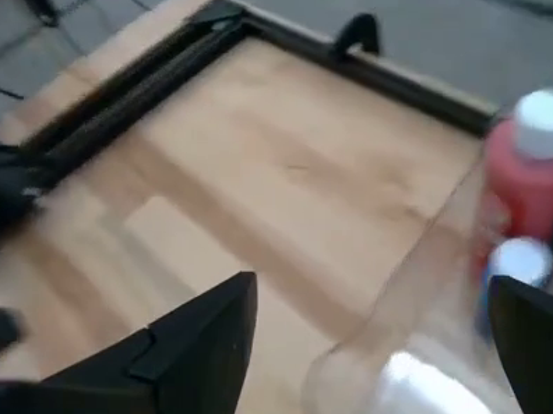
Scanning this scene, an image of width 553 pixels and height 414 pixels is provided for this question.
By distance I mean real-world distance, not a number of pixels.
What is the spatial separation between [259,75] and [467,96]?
23.8 cm

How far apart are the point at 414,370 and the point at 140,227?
28.5cm

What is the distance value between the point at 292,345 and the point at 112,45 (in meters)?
0.502

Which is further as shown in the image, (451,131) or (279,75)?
(279,75)

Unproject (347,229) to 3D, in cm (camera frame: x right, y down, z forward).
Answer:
(6.2, 2.0, 39.1)

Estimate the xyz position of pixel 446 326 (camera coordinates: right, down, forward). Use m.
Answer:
(0.125, 0.089, 0.320)

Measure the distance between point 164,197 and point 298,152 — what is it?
14.1 centimetres

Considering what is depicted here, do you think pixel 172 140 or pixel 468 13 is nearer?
pixel 172 140

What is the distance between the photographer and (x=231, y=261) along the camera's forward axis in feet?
1.326

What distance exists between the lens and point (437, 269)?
0.347 meters

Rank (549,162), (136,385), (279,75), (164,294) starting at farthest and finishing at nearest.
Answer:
(279,75)
(164,294)
(549,162)
(136,385)

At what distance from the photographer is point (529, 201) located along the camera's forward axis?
8.78 inches

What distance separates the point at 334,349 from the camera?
33.5 centimetres

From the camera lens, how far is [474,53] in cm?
168.4

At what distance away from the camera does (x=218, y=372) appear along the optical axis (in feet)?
0.268

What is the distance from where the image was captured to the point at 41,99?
2.025 feet

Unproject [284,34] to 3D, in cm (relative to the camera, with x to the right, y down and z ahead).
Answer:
(1.1, -20.8, 54.9)

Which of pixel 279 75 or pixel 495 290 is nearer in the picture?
pixel 495 290

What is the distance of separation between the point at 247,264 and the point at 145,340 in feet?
1.070

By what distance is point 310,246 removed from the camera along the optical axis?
1.284 feet

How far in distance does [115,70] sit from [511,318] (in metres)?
0.615

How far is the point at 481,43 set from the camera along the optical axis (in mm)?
1708

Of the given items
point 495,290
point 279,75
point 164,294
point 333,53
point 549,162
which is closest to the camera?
point 495,290
